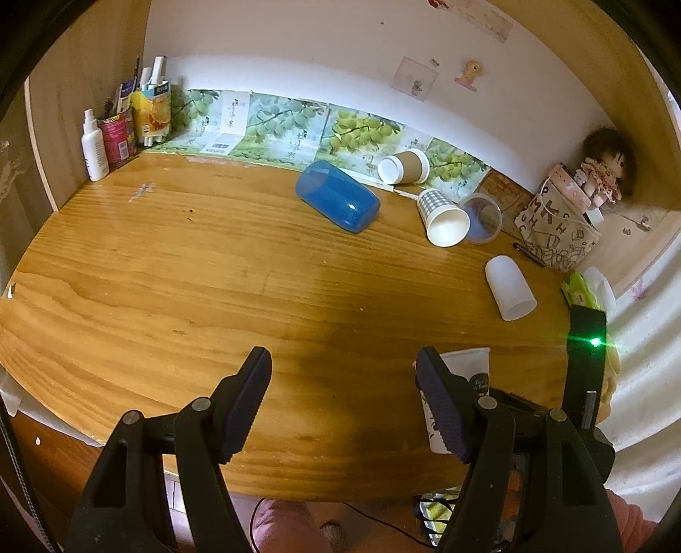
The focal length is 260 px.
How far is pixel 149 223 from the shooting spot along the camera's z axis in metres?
0.264

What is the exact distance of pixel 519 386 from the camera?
274 mm

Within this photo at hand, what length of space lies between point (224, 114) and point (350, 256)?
401mm

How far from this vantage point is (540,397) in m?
0.270

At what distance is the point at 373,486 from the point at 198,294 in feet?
0.800

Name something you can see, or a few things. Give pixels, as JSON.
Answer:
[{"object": "spray bottle", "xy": [94, 146]}, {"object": "doll", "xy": [606, 168]}]

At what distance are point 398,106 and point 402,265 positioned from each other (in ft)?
1.031

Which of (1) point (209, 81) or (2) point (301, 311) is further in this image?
(1) point (209, 81)

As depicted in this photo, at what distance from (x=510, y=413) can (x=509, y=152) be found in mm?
589

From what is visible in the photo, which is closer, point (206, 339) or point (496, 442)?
point (496, 442)

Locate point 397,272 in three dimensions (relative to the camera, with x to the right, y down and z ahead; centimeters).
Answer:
(7.2, -1.4, 32.9)

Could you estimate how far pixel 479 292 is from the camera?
0.356 metres

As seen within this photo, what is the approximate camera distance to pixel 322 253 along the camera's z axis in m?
0.312

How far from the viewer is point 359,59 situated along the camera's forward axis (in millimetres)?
327

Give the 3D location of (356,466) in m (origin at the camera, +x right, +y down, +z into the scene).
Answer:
(0.013, 0.155, 0.181)

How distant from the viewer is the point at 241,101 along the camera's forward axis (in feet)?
1.262

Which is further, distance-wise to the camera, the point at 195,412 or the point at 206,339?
the point at 206,339

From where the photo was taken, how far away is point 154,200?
28.8cm
